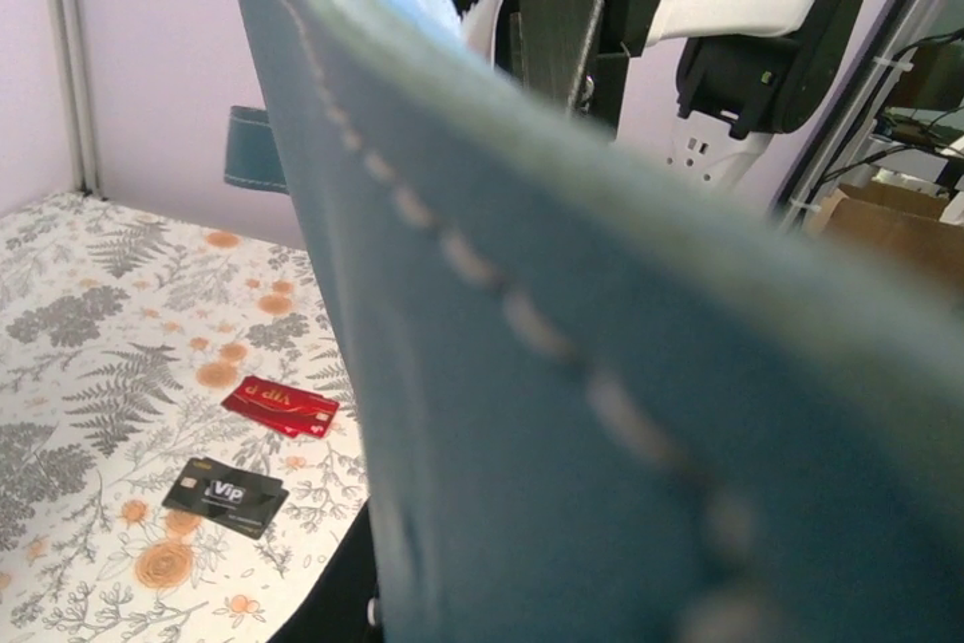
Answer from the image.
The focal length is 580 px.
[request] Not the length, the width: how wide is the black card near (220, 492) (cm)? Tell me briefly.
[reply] Something like 5cm.
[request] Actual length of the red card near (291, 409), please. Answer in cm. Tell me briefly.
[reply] My estimate is 10cm.
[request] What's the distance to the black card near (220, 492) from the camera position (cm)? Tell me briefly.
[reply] 49cm, roughly.
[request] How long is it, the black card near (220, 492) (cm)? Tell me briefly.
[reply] 9cm.
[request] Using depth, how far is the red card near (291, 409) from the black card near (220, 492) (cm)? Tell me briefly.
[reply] Around 12cm.
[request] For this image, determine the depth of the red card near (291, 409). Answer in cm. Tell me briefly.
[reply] 58cm from the camera.
